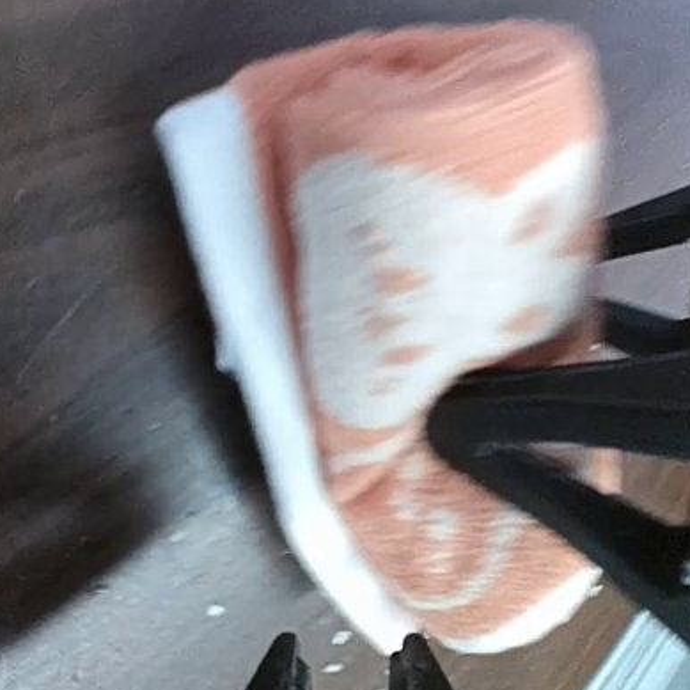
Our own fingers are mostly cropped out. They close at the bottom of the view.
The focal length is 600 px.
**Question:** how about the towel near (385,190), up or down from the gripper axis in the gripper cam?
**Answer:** Up

